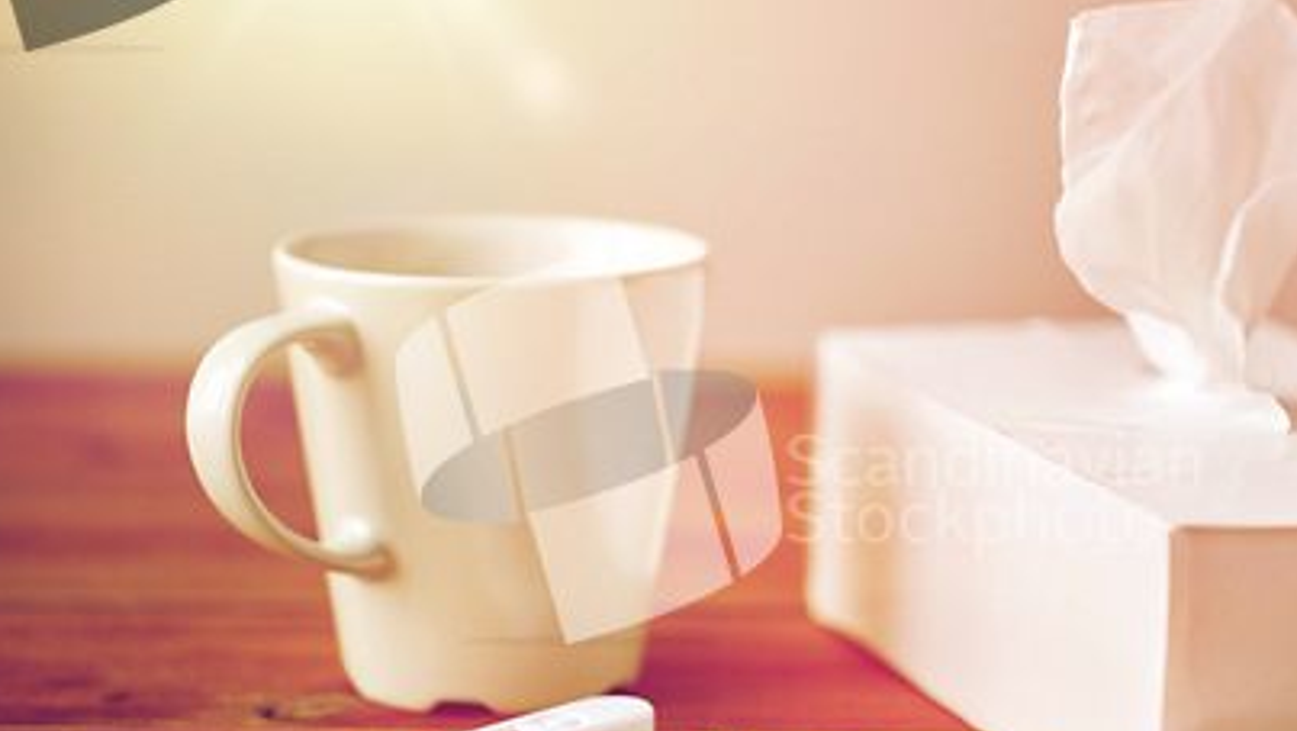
Which is farther from the spot the photo was taken from, the mug handle or the mug rim? Use a full sentence.
=> Between the mug handle and the mug rim, the one lying at greater depth is the mug rim.
Estimate the distance that separates the white ceramic mug at (362, 462) and pixel (941, 455). Use a full sentence.
=> Taking depth into account, the white ceramic mug at (362, 462) and pixel (941, 455) are 126 millimetres apart.
How far is pixel (928, 594) located from the crumpled tissue at (1195, 178)? Use a full sentence.
=> A straight line from pixel (928, 594) to the crumpled tissue at (1195, 178) would be 109 millimetres long.
Compute the depth of the crumpled tissue in camera coordinates. Use a full sentence.
=> The z-distance from the camera to the crumpled tissue is 412 millimetres.
What distance separates the white ceramic mug from the camera? Use a full sentence.
=> The z-distance from the camera to the white ceramic mug is 392 millimetres.
Range to pixel (941, 455)? Use a full sentence.
=> In camera coordinates, pixel (941, 455) has a depth of 418 millimetres.
